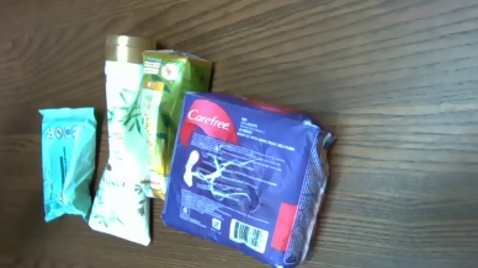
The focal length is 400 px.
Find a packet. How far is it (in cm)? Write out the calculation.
Pixel: (67, 123)
Endpoints: (67, 108), (71, 212)
Apparent span = sqrt((71 - 67)^2 + (212 - 108)^2) = 104 px
True span: about 11.8 cm
Depth = focal length * true span / apparent span = 400 * 11.8 / 104 = 45.4 cm
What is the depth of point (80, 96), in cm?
46.5
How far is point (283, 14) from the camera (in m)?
0.36
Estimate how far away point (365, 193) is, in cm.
33.2
